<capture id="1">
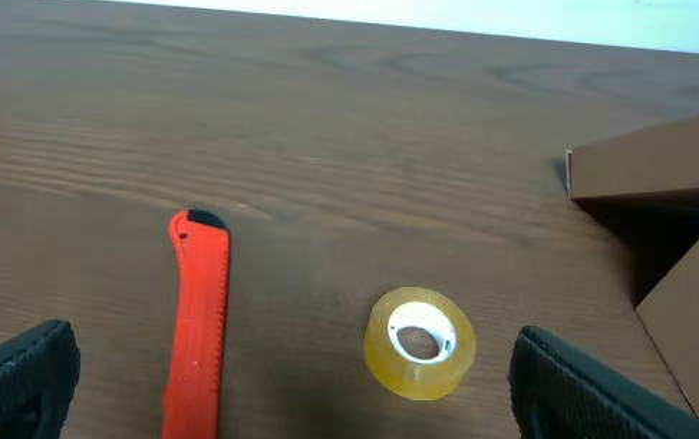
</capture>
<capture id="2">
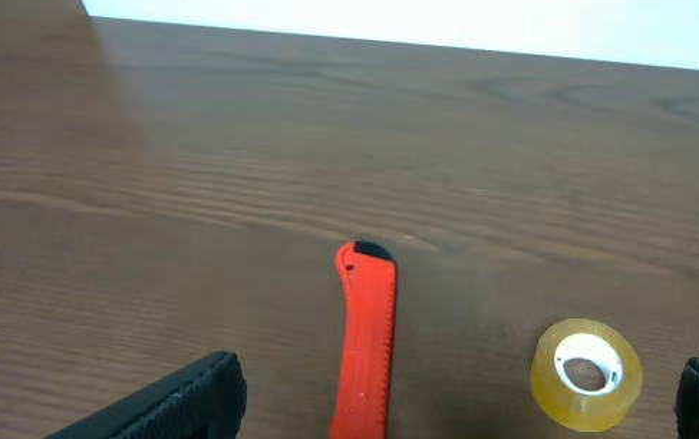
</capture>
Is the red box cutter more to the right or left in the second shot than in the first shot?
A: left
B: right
B
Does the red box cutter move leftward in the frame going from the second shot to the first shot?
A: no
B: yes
B
